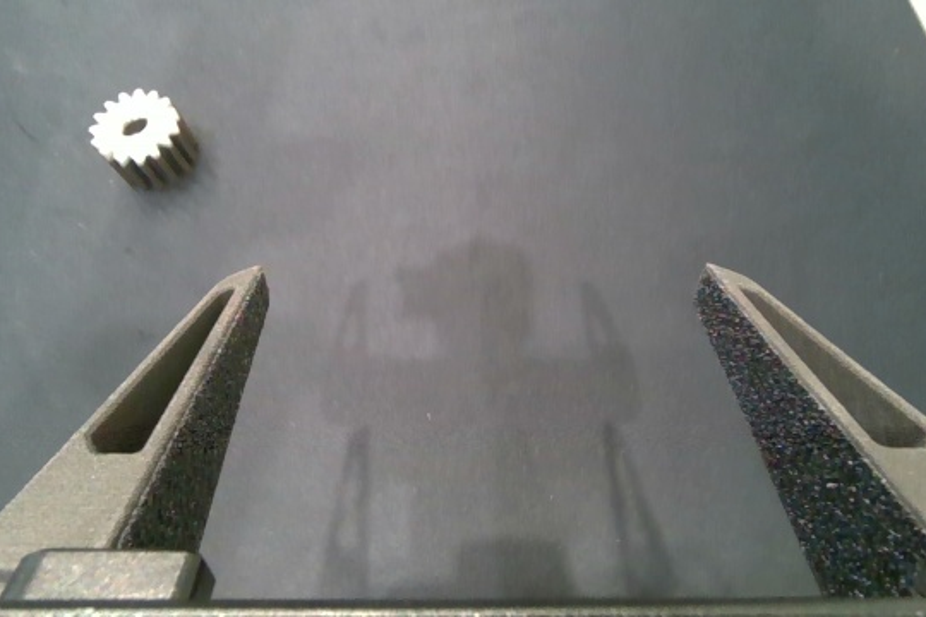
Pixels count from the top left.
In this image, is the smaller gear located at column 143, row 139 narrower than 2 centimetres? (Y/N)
N
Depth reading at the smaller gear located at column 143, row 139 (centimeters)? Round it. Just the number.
26
